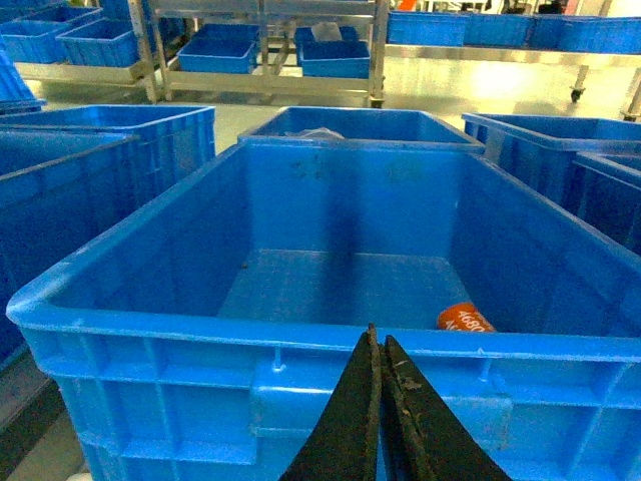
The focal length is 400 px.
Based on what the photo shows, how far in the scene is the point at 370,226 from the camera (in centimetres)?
57.5

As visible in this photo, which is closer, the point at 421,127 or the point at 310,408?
the point at 310,408

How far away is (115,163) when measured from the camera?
1.722ft

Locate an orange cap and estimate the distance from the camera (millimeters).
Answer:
(462, 319), 372 millimeters

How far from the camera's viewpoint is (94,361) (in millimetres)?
165

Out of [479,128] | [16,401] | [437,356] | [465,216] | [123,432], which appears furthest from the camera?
[479,128]

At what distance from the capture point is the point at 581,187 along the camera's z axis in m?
0.540

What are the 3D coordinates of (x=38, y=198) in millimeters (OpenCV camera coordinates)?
(-283, -51, 390)

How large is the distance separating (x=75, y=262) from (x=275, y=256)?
0.380m

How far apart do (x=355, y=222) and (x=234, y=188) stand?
0.176m

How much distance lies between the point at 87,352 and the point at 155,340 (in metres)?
0.029

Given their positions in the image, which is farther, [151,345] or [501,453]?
[501,453]

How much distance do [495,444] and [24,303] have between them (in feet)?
0.669

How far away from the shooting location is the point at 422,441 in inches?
2.55

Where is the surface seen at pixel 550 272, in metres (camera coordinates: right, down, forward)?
(0.172, 0.017, 0.309)

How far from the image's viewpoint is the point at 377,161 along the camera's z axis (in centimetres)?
53.5

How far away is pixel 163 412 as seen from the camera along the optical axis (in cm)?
17.6

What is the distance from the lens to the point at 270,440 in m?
0.191
